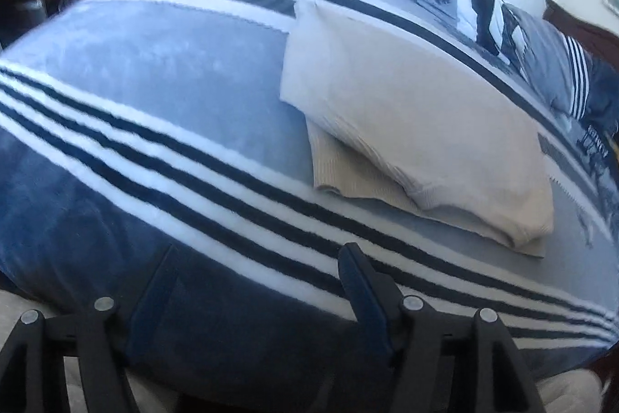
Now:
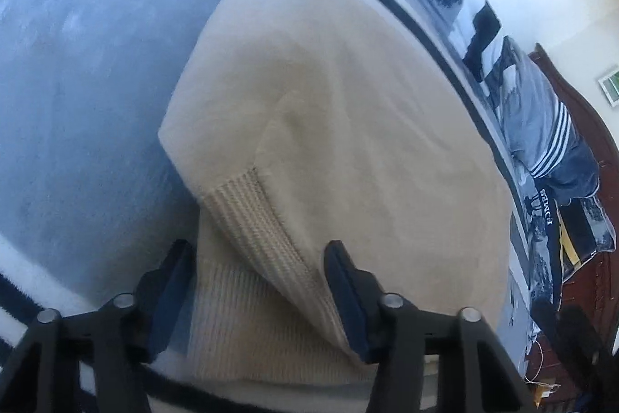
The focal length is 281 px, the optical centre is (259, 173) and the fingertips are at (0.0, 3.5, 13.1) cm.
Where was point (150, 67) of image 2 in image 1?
[265, 78]
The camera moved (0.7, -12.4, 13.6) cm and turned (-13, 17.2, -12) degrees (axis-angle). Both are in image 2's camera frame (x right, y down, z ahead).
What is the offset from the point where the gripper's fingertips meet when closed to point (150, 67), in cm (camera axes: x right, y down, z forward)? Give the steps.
In image 1: (265, 78)
Lens distortion: large, but it has little effect on this depth
Corrected for the turn = (265, 78) rotated by (13, -17.2, 12) degrees = (205, -10)
Shift in y = -10 - 67 = -77 px
Pixels from centre = -10 - 173 = -183 px
Depth = (focal length × move down - pixels from centre × move ahead) / shift = (281 × (-12.4) - (-183) × 13.6) / (-77) = (-3484.4 - (-2488.8)) / (-77) = -995.6 / (-77) = 12.9 cm
Right of the camera ≈ -5.6 cm
Down from the camera ≈ -5.4 cm
Offset = (right, down, depth) - fingertips = (-5.6, -5.4, 12.9) - (0.0, 3.5, 13.1) = (-5.6, -8.9, -0.2) cm
If I closed now, would that point be between the fingertips? no
